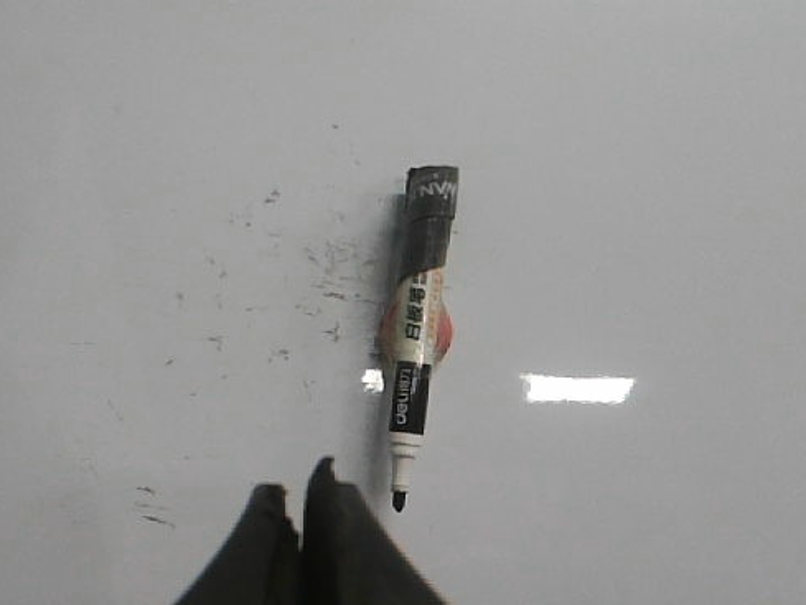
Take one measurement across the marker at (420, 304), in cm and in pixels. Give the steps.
Physical size ≈ 12.0 cm
Opposite edges: (392, 464), (445, 167)
Size in pixels = √((445 - 392)² + (464 - 167)²) = 302 px
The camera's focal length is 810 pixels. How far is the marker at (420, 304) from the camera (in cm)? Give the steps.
Depth = focal length × physical size / size in pixels = 810 × 12.0 / 302 = 32.2 cm
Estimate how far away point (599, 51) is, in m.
0.358
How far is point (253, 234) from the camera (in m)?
0.348
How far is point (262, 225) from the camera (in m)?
0.349
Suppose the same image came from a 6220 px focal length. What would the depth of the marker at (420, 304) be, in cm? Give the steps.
Depth = focal length × physical size / size in pixels = 6220 × 12.0 / 302 = 247.2 cm
